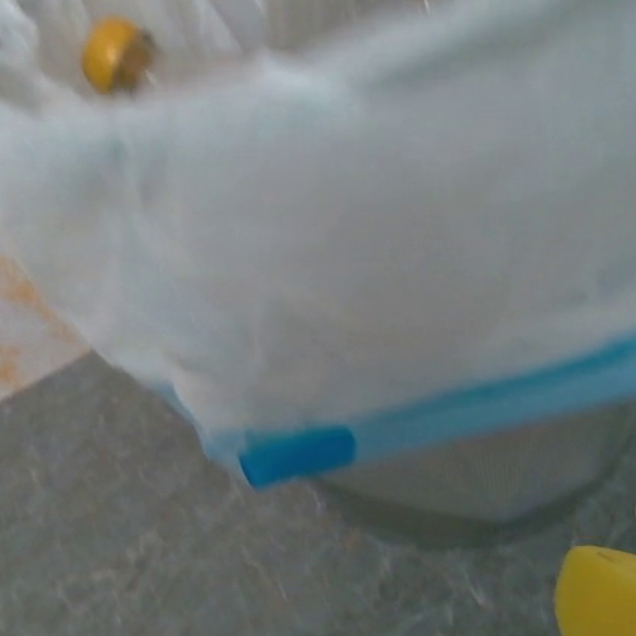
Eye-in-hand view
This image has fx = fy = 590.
Measure the sideways offset of the bagged bin at (483, 479) from the jaws. Answer: right by 9.6 cm
Report the depth value at the bagged bin at (483, 479). Answer: about 25.7 cm
